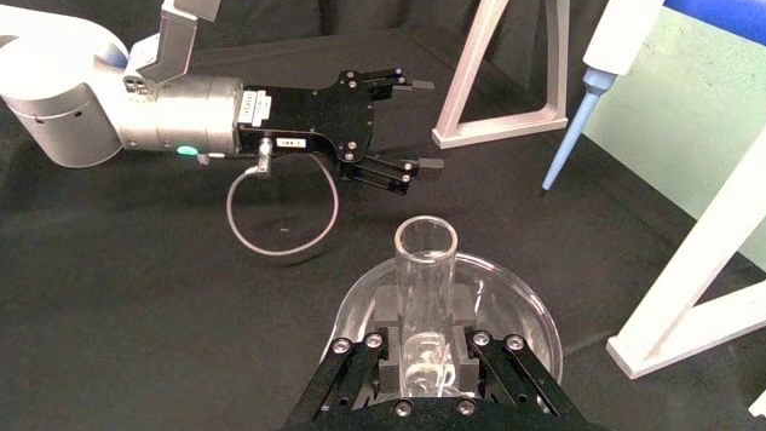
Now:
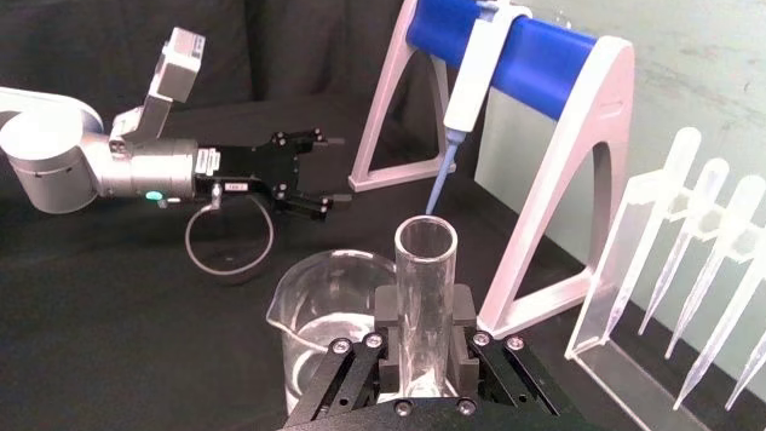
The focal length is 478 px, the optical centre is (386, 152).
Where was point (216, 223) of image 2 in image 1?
[269, 182]
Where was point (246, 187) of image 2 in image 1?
[304, 143]
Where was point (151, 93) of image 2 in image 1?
[167, 8]
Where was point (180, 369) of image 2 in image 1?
[215, 379]
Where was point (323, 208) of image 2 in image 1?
[405, 177]
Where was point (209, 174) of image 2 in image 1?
[257, 125]
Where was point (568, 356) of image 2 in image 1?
[755, 411]
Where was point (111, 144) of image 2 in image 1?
[127, 81]
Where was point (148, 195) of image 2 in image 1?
[180, 150]
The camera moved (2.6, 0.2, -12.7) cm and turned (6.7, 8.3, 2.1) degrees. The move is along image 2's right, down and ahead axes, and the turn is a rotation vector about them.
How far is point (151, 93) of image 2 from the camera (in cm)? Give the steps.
In image 1: (167, 8)
Lens distortion: small
Without the rotation = (167, 8) rotated by (-6.7, -8.3, -2.1) degrees = (80, 68)
Parallax in x = 80 - 151 = -71 px
Pixels from centre = 80 - 386 = -306 px
Depth = (focal length * move right - pixels from centre * move ahead) / parallax = (478 * 2.6 - (-306) * (-12.7)) / (-71) = (1242.8 - 3886.2) / (-71) = -2643.4 / (-71) = 37.2 cm
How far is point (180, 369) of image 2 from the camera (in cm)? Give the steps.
In image 1: (215, 379)
Lens distortion: small
Without the rotation = (215, 379) rotated by (-6.7, -8.3, -2.1) degrees = (127, 479)
Parallax in y = 479 - 369 = 110 px
Pixels from centre = 479 - 152 = 327 px
Depth = (focal length * move down - pixels from centre * move ahead) / parallax = (478 * 0.2 - 327 * (-12.7)) / 110 = (95.6 - (-4152.9)) / 110 = 4248.5 / 110 = 38.6 cm
